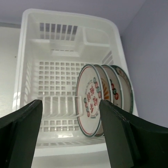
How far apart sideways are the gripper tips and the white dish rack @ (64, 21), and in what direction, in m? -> left: 0.022 m
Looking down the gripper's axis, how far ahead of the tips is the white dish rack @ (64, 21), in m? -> 0.390 m
